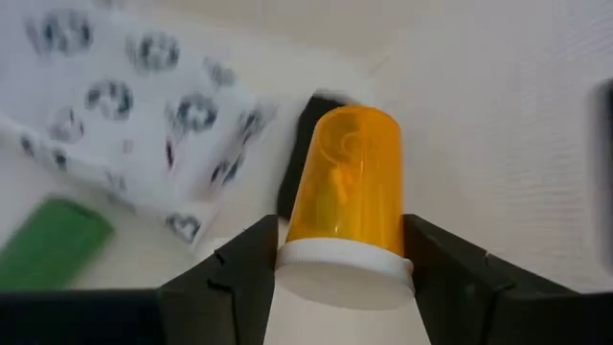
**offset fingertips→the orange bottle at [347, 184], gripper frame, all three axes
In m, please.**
0.001 m to the right; 0.020 m up; 0.010 m back.

